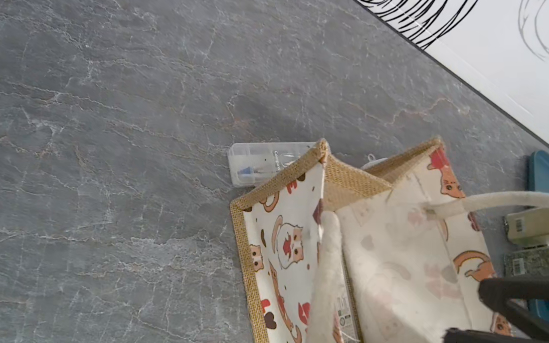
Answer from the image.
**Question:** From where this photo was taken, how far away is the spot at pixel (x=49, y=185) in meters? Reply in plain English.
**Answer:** The image puts the spot at pixel (x=49, y=185) at a depth of 0.274m.

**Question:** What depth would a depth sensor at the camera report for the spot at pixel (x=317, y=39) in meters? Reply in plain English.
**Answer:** From where the picture was taken, the spot at pixel (x=317, y=39) is about 0.475m away.

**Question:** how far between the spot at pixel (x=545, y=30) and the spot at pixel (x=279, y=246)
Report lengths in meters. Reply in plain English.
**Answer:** The 3D distance between the spot at pixel (x=545, y=30) and the spot at pixel (x=279, y=246) comes to 0.565m.

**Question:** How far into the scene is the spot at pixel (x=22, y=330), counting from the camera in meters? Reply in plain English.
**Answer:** The depth of the spot at pixel (x=22, y=330) is 0.236m.

